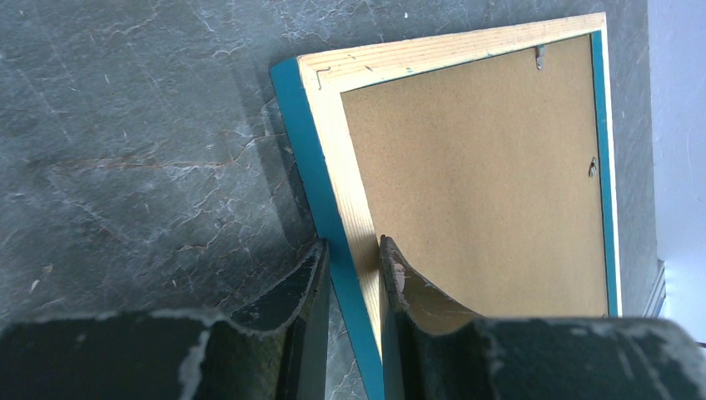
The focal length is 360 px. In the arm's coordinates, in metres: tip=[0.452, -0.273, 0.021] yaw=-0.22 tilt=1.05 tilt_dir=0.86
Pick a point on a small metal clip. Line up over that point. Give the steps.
Small metal clip: pixel (540, 47)
Where the gripper would land: (354, 246)
Gap right in the picture ≈ 0.166 m
Gap up in the picture ≈ 0.124 m
Picture right, in the arm's axes = (cos(yaw), sin(yaw)) = (cos(-0.22), sin(-0.22)) = (0.976, -0.218)
Picture up, in the arm's axes = (-sin(yaw), cos(yaw)) = (0.218, 0.976)
Move = gap right × picture right + gap up × picture up = 0.166 × (0.976, -0.218) + 0.124 × (0.218, 0.976) = (0.189, 0.085) m
Goal = tip + move = (0.452, -0.273) + (0.189, 0.085) = (0.641, -0.188) m
Distance to move = √(0.189² + 0.085²) = 0.207 m
Lined up before the move (within 0.02 m)? 0.207 ≥ 0.02, so no
